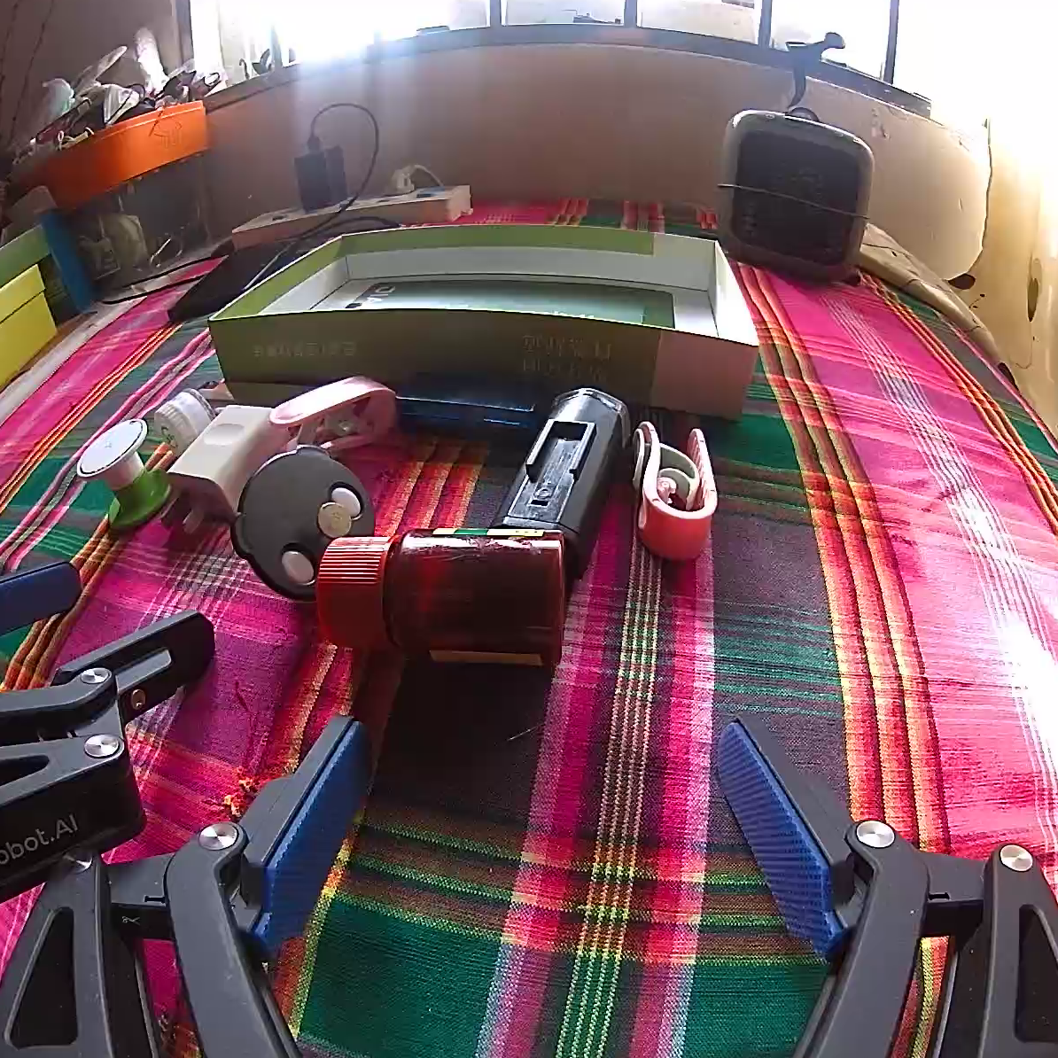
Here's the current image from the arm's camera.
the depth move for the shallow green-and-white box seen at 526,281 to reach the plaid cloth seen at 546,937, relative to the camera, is closer
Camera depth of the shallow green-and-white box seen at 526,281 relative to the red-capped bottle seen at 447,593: farther.
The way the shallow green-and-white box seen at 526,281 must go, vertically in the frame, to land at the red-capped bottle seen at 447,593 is down.
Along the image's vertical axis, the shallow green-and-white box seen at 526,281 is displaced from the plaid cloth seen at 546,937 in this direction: up.
